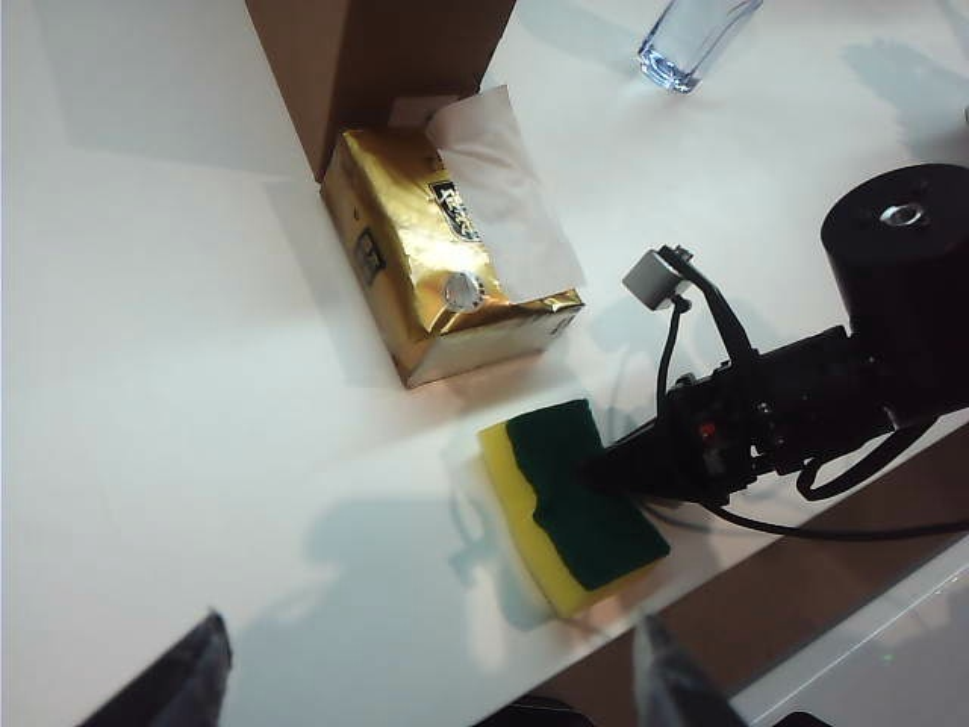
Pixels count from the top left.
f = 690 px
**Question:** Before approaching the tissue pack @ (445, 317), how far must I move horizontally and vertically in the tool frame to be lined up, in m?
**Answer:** Left 0.019 m; down 0.067 m.

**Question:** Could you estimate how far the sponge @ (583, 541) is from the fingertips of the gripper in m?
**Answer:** 0.265 m.

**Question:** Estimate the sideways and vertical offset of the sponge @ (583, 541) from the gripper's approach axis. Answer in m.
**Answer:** Right 0.051 m; down 0.168 m.

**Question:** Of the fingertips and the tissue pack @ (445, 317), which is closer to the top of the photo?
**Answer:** The tissue pack @ (445, 317).

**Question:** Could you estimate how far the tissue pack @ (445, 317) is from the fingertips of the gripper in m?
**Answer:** 0.258 m.

